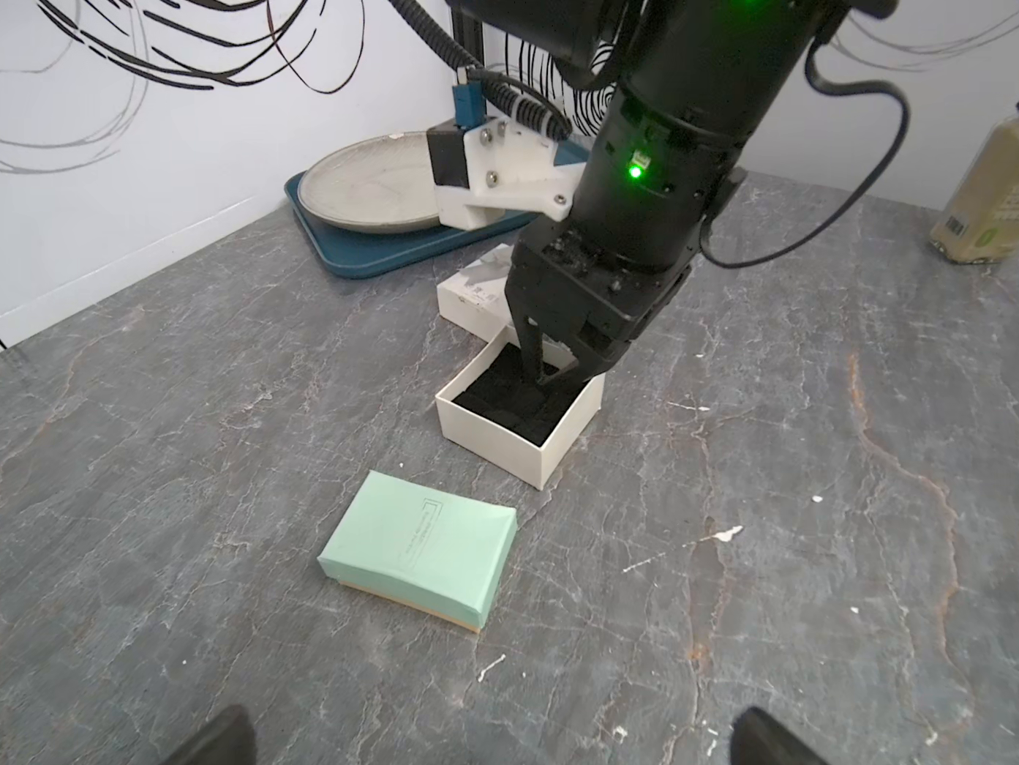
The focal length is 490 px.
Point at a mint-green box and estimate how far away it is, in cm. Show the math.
Position in the image: (419, 544)
Edges: (343, 516), (501, 572)
Apparent span = √((501 − 343)² + (572 − 516)²) = 168 px
Physical span ≈ 8.1 cm
Distance = focal length × physical span ÷ apparent span = 490 × 8.1 ÷ 168 = 23.6 cm
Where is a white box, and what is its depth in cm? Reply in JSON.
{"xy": [502, 446], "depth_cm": 27.7}
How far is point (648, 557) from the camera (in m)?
0.248
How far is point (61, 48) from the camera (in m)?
0.385
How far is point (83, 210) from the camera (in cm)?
43.1
